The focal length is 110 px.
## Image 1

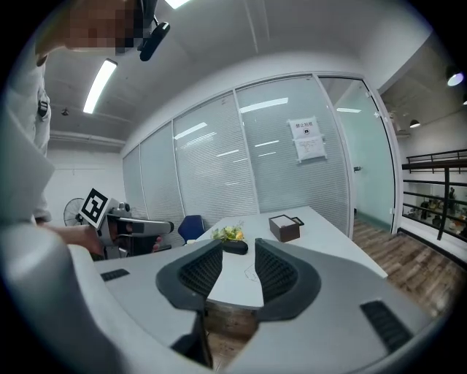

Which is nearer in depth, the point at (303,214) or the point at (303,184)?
The point at (303,214)
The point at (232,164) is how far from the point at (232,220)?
64.7 centimeters
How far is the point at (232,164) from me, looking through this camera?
130.1 centimeters
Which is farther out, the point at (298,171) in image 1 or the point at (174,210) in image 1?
The point at (174,210) in image 1
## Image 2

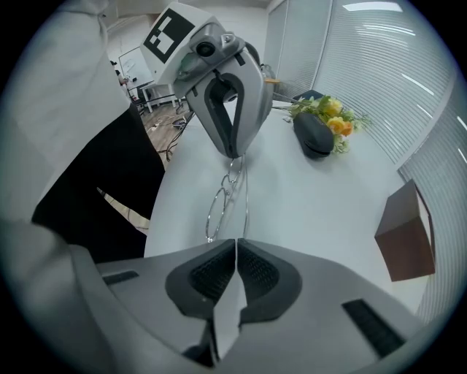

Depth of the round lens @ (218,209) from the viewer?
14.5 centimeters
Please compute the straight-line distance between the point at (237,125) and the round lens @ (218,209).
10.6 centimeters
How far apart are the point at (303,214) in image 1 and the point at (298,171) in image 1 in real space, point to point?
45.5 centimeters
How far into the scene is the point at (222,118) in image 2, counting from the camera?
11.9 centimeters
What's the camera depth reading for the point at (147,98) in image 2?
234.5 centimeters
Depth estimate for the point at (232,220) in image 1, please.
113.9 centimeters
